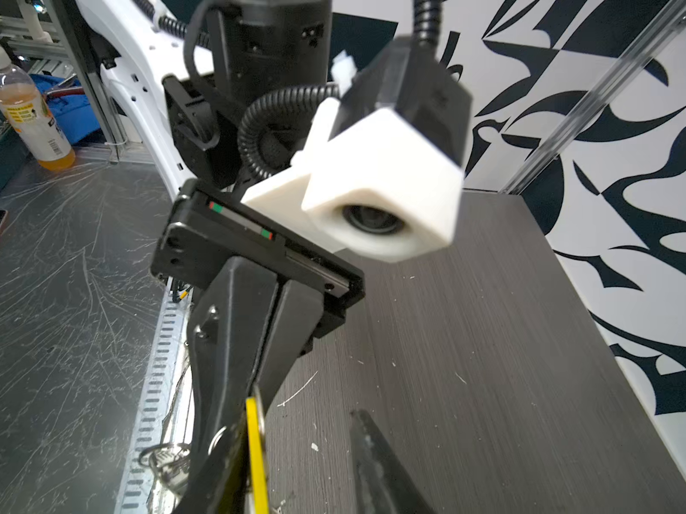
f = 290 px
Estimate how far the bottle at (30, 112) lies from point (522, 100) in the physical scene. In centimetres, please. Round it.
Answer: about 97 cm
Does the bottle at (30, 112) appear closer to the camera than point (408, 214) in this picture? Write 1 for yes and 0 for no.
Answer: 0
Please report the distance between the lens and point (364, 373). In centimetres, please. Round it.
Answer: about 48 cm
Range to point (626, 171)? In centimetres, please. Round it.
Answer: about 67 cm
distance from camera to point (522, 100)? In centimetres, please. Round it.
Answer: about 70 cm
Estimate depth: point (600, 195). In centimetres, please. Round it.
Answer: about 70 cm
